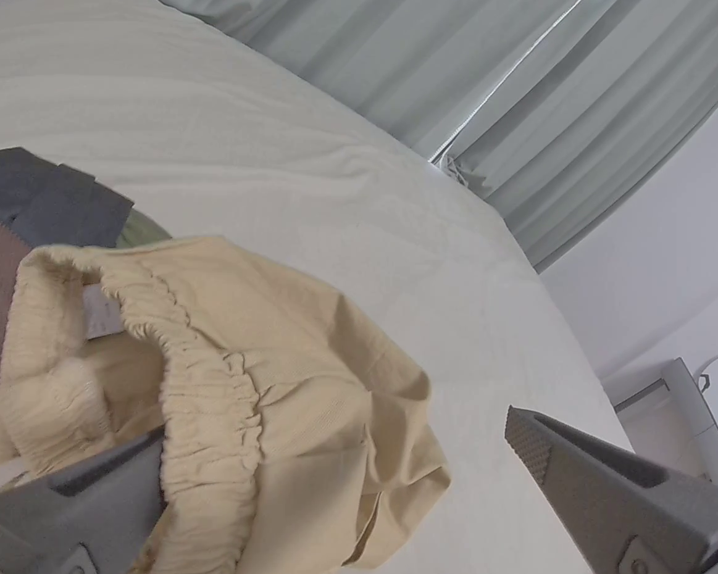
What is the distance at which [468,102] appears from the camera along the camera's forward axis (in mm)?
1086

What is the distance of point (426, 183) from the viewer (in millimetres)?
989

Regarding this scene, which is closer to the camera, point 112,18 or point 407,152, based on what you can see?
point 112,18

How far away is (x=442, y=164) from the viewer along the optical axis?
51.54 inches

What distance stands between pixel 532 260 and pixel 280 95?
190.3cm

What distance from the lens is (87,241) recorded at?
164mm

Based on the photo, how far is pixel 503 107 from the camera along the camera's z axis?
112.5 centimetres

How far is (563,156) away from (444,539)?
5.703 feet

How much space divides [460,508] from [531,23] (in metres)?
1.398

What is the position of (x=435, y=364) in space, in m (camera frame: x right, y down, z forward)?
(0.102, 0.104, 0.420)

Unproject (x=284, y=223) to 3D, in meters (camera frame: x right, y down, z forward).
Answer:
(-0.093, -0.078, 0.387)

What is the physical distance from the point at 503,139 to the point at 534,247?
90.7cm

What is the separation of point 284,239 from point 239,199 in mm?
73

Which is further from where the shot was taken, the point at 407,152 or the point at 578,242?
the point at 578,242

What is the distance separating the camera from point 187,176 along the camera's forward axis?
31.9 cm

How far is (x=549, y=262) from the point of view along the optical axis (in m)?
2.061

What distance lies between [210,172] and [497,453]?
1.692 ft

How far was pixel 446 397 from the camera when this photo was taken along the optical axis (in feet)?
1.285

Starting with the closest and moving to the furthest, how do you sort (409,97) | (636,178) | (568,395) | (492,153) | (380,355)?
(380,355)
(568,395)
(409,97)
(492,153)
(636,178)

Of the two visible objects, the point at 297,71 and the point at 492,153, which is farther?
the point at 492,153

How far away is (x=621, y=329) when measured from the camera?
175.4 cm

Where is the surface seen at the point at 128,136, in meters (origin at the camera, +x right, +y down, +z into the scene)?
(-0.261, -0.165, 0.286)

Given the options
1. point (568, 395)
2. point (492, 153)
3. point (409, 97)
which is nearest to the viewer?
point (568, 395)
